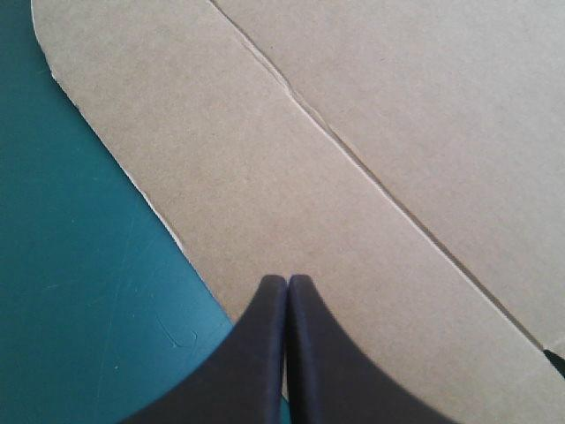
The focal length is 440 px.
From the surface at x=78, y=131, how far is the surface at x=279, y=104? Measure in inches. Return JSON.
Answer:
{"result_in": 5}
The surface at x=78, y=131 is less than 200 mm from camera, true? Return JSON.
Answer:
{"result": false}
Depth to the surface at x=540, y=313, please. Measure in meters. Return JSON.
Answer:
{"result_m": 0.21}
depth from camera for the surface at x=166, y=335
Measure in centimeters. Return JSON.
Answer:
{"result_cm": 21}
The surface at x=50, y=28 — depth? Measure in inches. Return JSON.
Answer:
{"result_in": 11}
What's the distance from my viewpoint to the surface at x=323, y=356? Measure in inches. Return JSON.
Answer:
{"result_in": 3}
